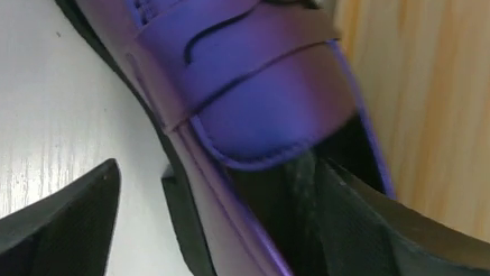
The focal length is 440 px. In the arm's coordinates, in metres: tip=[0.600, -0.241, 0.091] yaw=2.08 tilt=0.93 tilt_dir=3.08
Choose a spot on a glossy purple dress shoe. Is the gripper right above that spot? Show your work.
Glossy purple dress shoe: pixel (224, 9)
Where the gripper would land: (213, 166)
Error right in the picture ≈ -0.004 m
Error up in the picture ≈ 0.050 m
Picture right, in the arm's axes = (cos(yaw), sin(yaw)) = (cos(2.08), sin(2.08)) = (-0.487, 0.873)
Picture up, in the arm's axes = (-sin(yaw), cos(yaw)) = (-0.873, -0.487)
Move = error right × picture right + error up × picture up = -0.004 × (-0.487, 0.873) + 0.050 × (-0.873, -0.487) = (-0.042, -0.028) m
Goal = tip + move = (0.600, -0.241) + (-0.042, -0.028) = (0.558, -0.269) m
Length of the move = √((-0.042)² + (-0.028)²) = 0.050 m
Lined up (within 0.02 m)? 0.050 ≥ 0.02, so no
